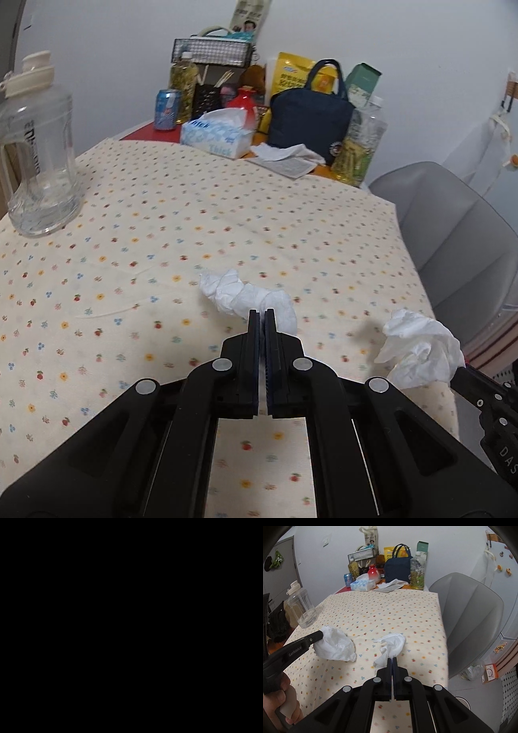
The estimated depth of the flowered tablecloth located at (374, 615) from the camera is 34.0cm.
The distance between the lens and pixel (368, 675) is 19.5cm.
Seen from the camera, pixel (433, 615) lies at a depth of 33.0cm.
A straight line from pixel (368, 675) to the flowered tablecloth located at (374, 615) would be 21.4cm long.
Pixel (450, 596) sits 44.9cm from the camera.
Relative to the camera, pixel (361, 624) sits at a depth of 30.9cm.
